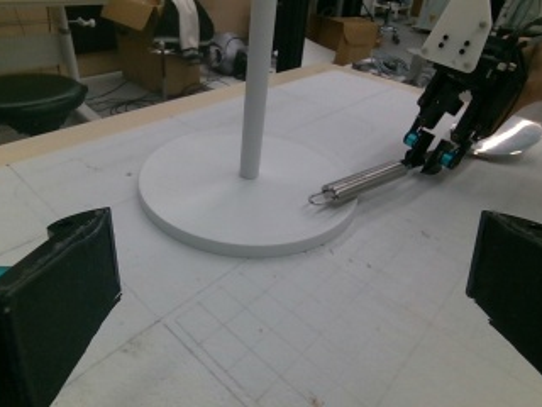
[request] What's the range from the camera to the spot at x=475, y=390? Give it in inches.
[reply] 8.3
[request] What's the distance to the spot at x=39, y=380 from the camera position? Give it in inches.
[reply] 2.2
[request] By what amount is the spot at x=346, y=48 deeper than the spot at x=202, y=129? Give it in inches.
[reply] 85.9
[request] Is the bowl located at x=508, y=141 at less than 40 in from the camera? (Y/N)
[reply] Y
